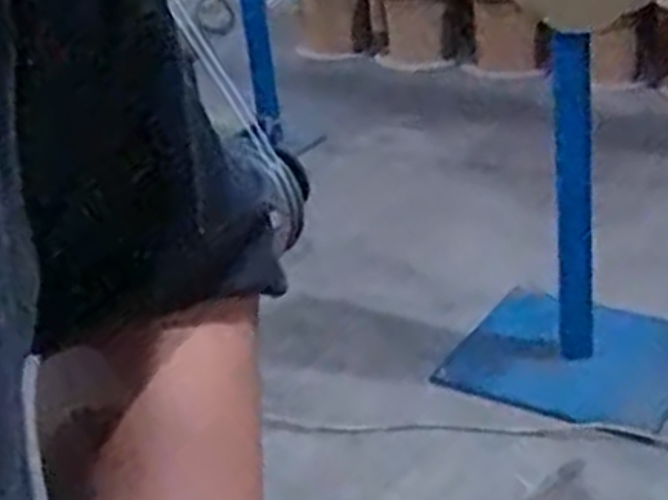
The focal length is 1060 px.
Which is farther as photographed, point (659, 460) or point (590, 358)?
point (590, 358)

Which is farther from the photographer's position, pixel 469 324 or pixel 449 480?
pixel 469 324

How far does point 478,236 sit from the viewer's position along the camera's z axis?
247.8 cm

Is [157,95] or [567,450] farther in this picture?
[567,450]

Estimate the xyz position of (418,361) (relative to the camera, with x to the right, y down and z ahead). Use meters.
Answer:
(0.174, 0.227, 2.181)

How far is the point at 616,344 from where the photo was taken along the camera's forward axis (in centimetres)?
220.3

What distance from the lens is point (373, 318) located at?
2364 millimetres

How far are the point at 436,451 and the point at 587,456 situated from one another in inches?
10.86

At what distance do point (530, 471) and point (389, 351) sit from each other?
46.0 centimetres

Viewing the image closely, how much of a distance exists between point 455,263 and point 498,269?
126 mm

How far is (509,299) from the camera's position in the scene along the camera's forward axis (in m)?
2.227

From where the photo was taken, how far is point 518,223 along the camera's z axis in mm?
2458

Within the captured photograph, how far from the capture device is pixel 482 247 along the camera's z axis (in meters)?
2.431

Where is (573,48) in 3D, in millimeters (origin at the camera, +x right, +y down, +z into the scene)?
(456, -384, 1976)

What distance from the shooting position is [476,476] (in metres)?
1.894

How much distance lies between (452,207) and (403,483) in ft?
2.982

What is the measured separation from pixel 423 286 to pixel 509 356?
0.330m

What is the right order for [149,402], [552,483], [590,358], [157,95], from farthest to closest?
1. [590,358]
2. [552,483]
3. [149,402]
4. [157,95]

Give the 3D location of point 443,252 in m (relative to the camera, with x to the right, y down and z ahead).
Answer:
(0.257, 0.005, 2.488)

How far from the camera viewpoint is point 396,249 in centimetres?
260.3

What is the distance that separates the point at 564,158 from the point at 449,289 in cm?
44.5

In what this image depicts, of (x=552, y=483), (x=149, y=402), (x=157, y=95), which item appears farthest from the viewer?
(x=552, y=483)

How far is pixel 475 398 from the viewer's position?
6.818 feet
